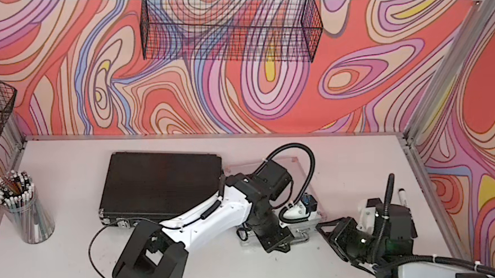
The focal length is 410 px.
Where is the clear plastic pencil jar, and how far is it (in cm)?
(13, 188), 91.1 cm
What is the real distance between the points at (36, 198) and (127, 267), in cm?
39.4
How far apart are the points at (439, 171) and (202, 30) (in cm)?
75.7
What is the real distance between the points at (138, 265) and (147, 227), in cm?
6.0
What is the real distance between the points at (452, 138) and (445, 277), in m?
0.65
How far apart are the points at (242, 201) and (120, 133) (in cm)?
64.7
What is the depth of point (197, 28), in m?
1.02
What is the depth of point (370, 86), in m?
1.14
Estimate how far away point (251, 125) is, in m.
1.24
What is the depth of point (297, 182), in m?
0.86
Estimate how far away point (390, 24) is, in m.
1.01
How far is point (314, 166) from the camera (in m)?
0.85
